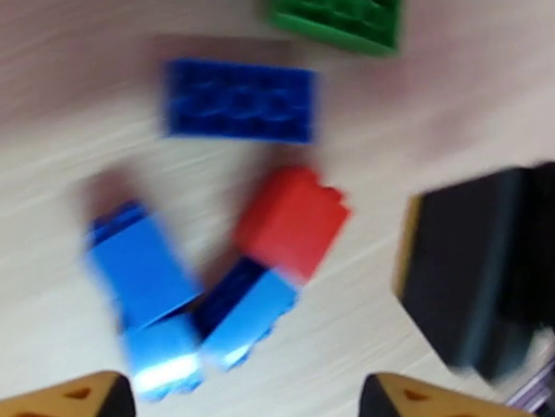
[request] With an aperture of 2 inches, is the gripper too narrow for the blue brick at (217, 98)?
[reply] Nope.
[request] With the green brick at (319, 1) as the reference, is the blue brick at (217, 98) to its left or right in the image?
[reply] Left.
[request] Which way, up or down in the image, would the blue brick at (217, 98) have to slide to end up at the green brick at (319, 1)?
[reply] Up.
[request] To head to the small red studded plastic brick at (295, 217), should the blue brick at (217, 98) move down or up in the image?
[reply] Down.
